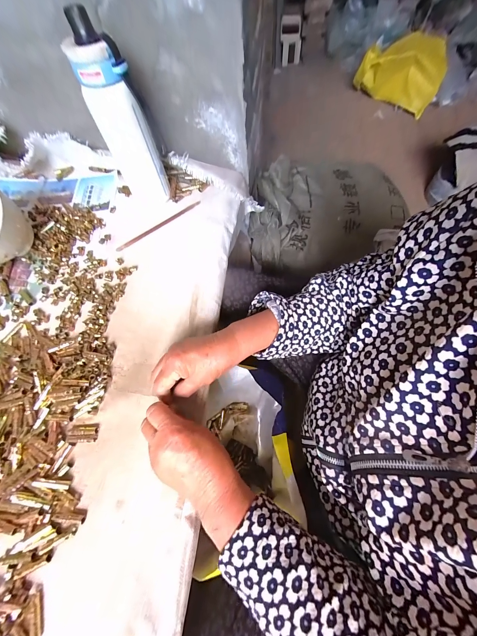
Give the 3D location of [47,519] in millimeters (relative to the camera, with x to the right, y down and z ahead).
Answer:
(-233, 246, 308)

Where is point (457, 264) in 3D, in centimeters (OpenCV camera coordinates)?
(19.1, -4.7, 20.8)

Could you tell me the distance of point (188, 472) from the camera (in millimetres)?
260

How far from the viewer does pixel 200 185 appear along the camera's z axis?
19.35 inches

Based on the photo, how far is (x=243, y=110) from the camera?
0.42 meters

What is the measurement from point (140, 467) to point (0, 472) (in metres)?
0.18

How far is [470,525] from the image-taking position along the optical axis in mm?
154

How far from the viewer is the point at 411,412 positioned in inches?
8.33

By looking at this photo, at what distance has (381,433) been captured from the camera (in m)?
0.23

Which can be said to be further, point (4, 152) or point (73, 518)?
point (4, 152)

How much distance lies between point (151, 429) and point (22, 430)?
8.30 inches

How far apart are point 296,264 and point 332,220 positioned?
17.8cm

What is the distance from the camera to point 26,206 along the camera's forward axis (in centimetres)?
51.8

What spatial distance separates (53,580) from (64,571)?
0.01 m

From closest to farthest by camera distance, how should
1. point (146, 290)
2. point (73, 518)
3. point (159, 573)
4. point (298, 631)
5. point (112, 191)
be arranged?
point (298, 631), point (159, 573), point (73, 518), point (146, 290), point (112, 191)

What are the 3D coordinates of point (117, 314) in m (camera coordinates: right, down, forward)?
(-0.204, -0.007, 0.419)

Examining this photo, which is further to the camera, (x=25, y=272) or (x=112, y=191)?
(x=112, y=191)

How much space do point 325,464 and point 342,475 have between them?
2.0 cm

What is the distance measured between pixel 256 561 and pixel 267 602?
0.03m

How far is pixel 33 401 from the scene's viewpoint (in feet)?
1.19

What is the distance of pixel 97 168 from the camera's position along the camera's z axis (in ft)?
1.79

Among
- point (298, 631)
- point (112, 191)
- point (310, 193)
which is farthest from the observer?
point (310, 193)

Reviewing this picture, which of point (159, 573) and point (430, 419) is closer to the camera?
point (430, 419)
